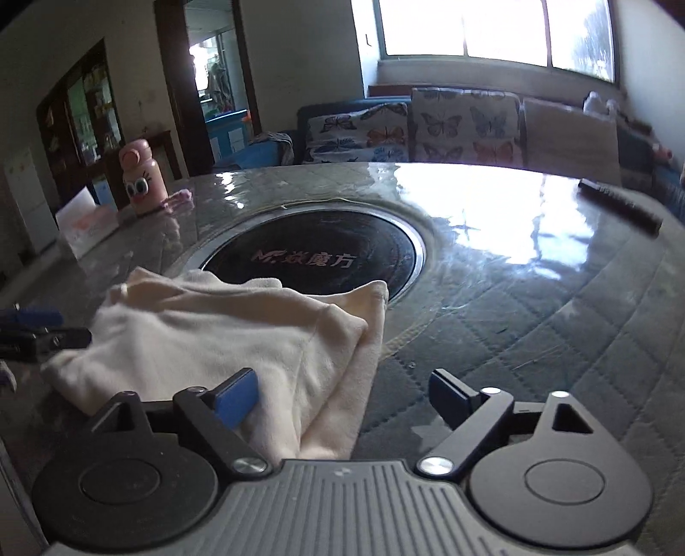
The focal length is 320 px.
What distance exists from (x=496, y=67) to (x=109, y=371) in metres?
2.775

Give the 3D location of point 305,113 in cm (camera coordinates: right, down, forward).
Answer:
(-23.7, -118.0, 180.2)

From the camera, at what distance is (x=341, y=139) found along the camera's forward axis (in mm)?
1672

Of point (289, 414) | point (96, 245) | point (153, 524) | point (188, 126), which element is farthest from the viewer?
point (188, 126)

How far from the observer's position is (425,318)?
0.232 meters

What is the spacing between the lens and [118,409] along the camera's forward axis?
0.071 metres

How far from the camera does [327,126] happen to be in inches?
67.10

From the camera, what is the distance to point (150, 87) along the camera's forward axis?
2.016 meters

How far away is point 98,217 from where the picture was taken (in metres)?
0.473

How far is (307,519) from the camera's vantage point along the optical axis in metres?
0.042

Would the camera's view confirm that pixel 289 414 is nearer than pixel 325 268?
Yes

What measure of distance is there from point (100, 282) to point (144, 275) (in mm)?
132

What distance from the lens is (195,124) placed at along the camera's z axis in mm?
2352

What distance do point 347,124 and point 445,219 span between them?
158.2 cm

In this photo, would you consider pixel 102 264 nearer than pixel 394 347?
No

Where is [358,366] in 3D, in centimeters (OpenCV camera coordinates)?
(1.0, 4.2, 18.9)

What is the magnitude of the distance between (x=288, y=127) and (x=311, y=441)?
226.8 cm

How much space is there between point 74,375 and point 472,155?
178.6cm

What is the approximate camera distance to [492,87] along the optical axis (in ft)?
6.149

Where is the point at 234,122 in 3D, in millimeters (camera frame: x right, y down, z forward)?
(-1244, -2013, 3146)

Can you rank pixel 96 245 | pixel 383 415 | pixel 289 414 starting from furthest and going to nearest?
pixel 96 245
pixel 383 415
pixel 289 414

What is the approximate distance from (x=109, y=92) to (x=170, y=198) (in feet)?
10.511
